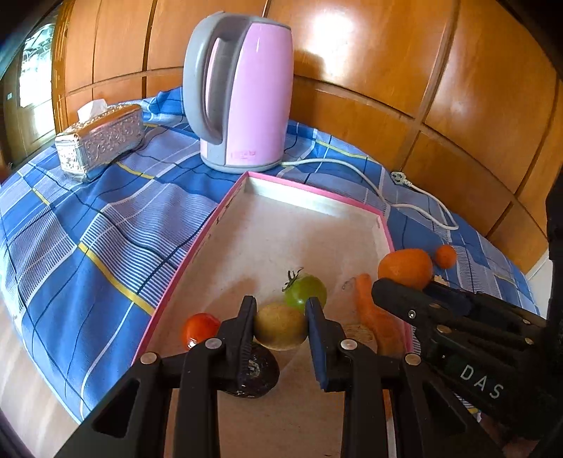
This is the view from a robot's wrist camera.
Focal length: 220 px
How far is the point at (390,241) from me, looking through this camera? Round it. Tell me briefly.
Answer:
22 cm or so.
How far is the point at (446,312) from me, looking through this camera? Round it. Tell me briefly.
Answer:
8 cm or so.
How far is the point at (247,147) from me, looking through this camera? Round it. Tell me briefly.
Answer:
28 cm or so.
